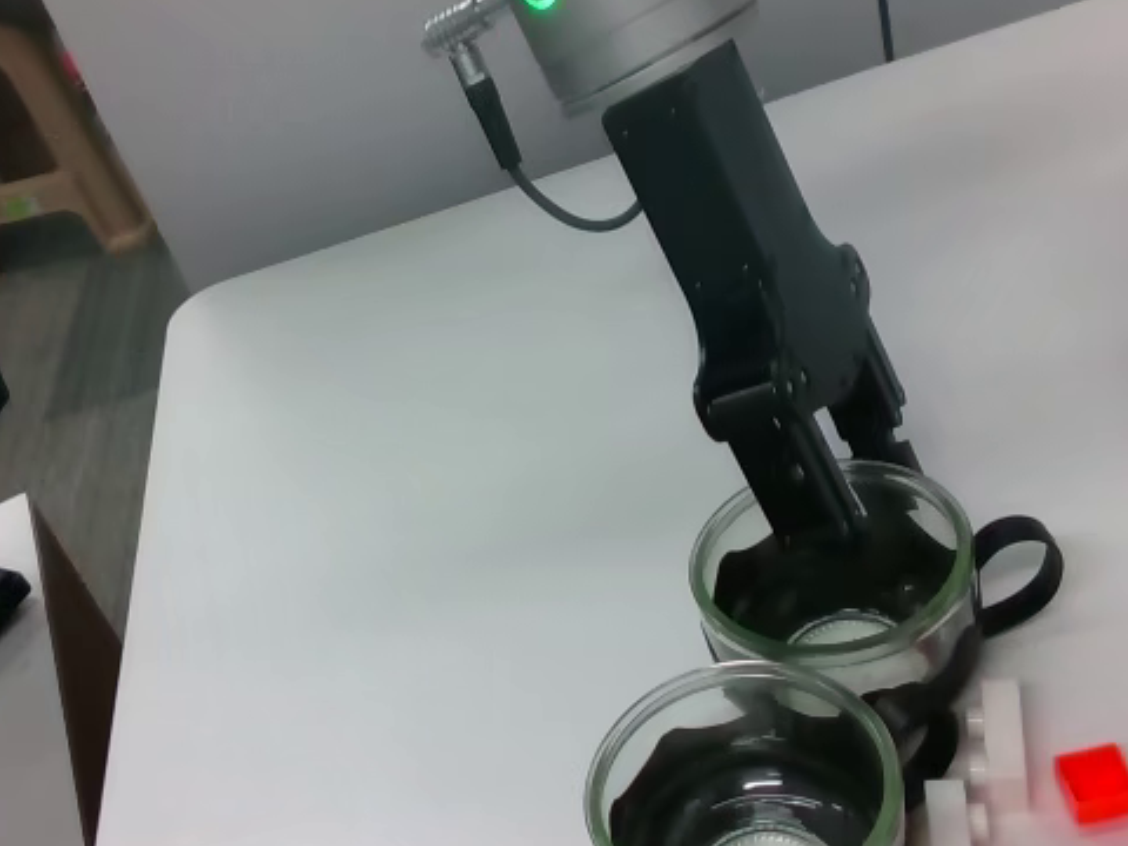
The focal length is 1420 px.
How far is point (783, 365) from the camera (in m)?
0.368
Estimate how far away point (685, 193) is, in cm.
36.4
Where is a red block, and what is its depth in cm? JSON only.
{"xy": [1098, 783], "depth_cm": 35.0}
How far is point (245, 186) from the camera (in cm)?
74.2
